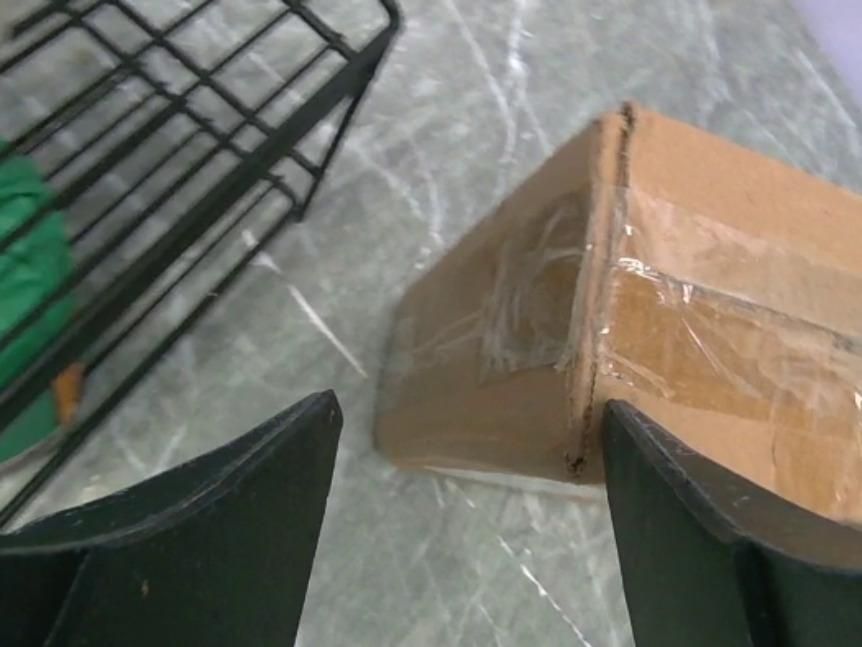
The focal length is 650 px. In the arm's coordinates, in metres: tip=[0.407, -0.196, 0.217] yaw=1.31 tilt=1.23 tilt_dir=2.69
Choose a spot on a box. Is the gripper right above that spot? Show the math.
Box: at (815, 335)
Going straight down, the gripper lands at: (299, 477)
Gap right in the image: about 0.095 m
Gap up in the image: about 0.026 m
Image right, in the arm's axes = (cos(yaw), sin(yaw)) = (cos(1.31), sin(1.31)) = (0.258, 0.966)
Image up, in the arm's axes = (-sin(yaw), cos(yaw)) = (-0.966, 0.258)
Move = gap right * image right + gap up * image up = 0.095 * (0.258, 0.966) + 0.026 * (-0.966, 0.258) = (-0.001, 0.098) m
Goal = tip + move = (0.407, -0.196) + (-0.001, 0.098) = (0.406, -0.098) m
Distance to move = sqrt((-0.001)^2 + 0.098^2) = 0.098 m
Lined up (within 0.02 m)? 0.098 >= 0.02, so no
